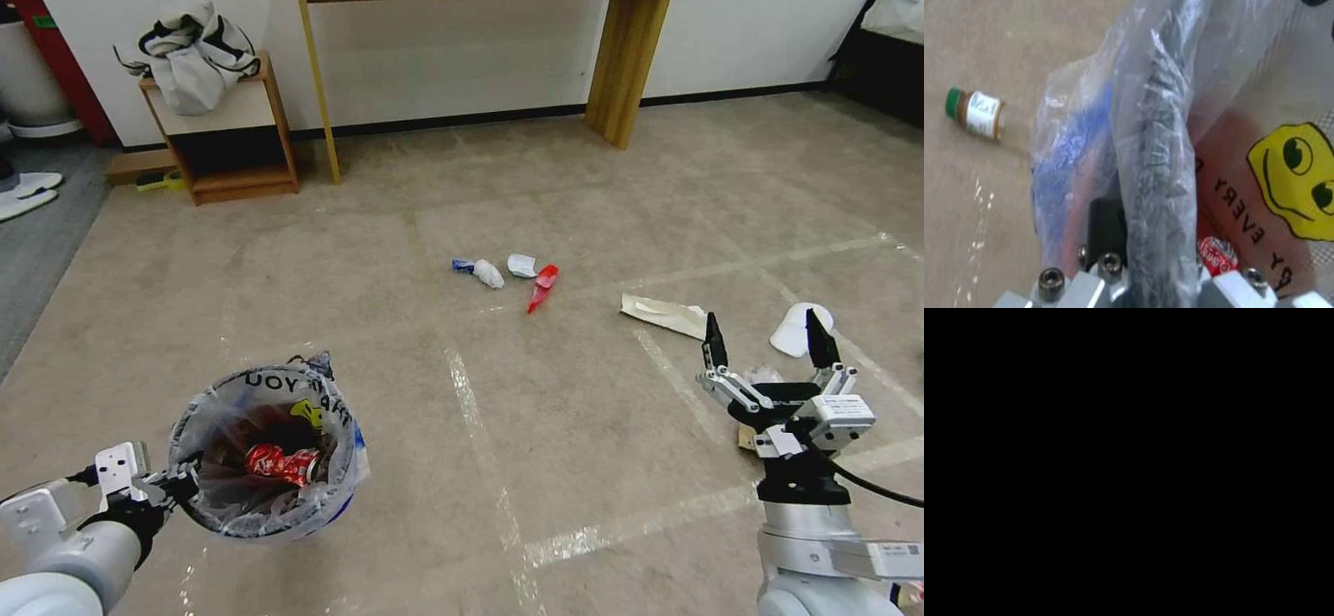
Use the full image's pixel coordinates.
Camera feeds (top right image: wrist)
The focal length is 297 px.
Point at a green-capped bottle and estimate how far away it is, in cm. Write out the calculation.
Location: (975, 110)
Edge pixels: (945, 102), (1004, 122)
Apparent size = √((1004 − 945)² + (122 − 102)²) = 62 px
Actual size ≈ 9.8 cm
Depth = focal length × actual size / apparent size = 297 × 9.8 / 62 = 46.9 cm
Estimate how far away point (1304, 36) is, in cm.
14.9
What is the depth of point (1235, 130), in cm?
20.6
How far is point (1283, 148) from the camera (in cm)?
19.5
